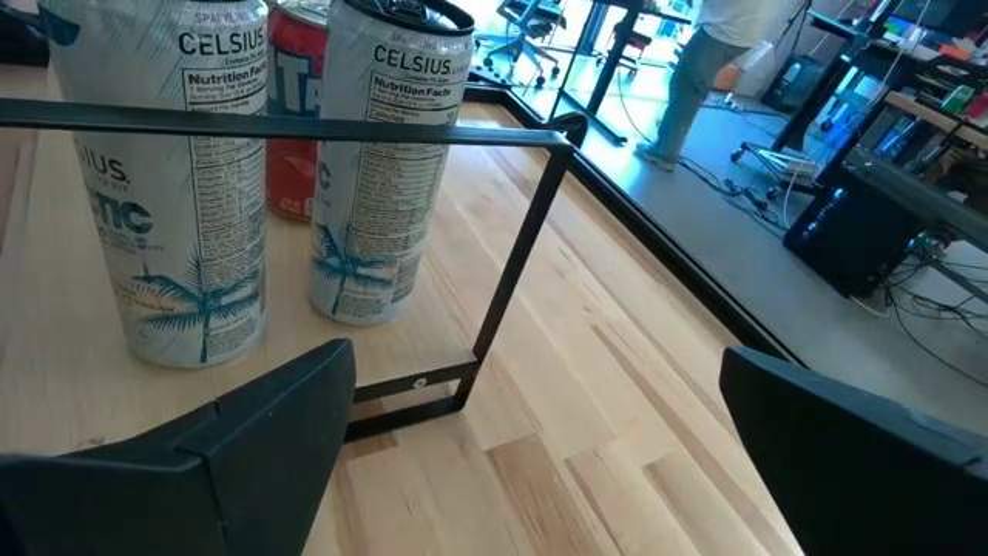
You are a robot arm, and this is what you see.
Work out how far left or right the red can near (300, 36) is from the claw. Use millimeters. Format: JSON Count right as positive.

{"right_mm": -114}

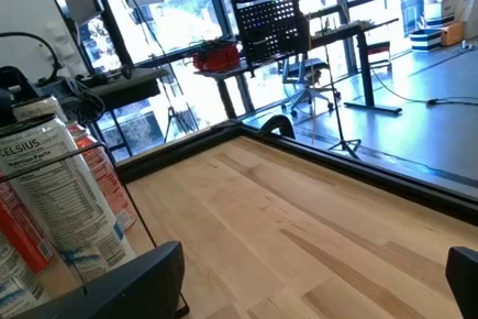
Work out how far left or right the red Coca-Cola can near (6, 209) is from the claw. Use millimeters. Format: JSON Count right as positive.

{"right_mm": -304}

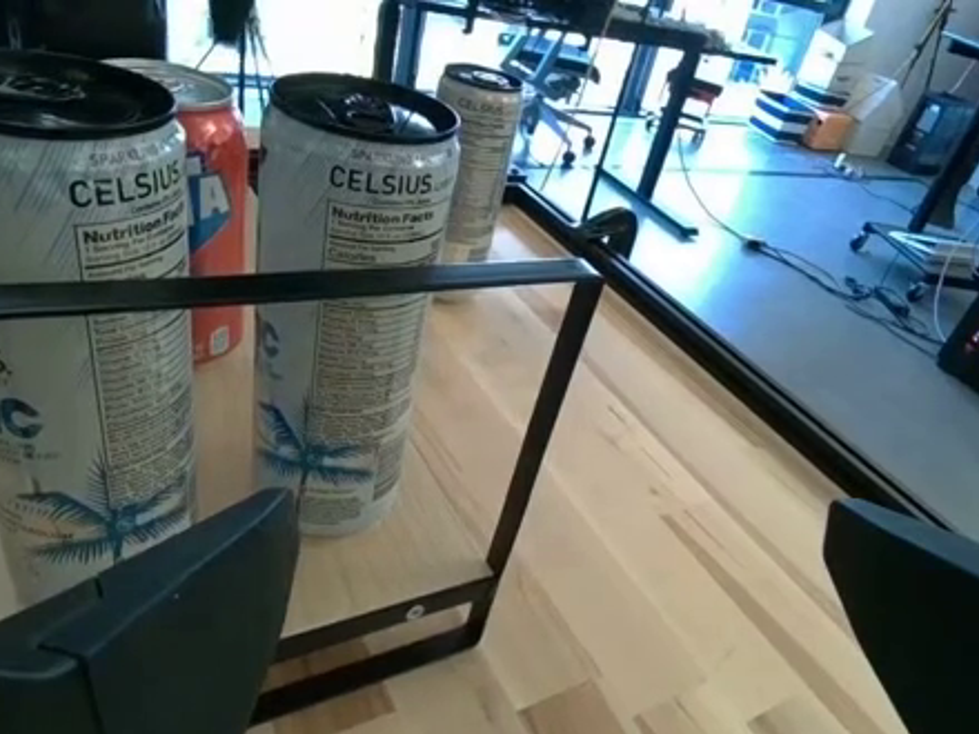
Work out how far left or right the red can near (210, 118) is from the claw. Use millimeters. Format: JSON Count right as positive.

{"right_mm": -129}

